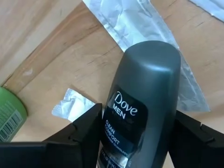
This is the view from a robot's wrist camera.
For the fingers to line up with the flat white sachet seen at <148, 35>, the hand should shift 0.5 cm right.
In the gripper's frame, the flat white sachet seen at <148, 35>'s up/down displacement from the approach line is 5.3 cm up.
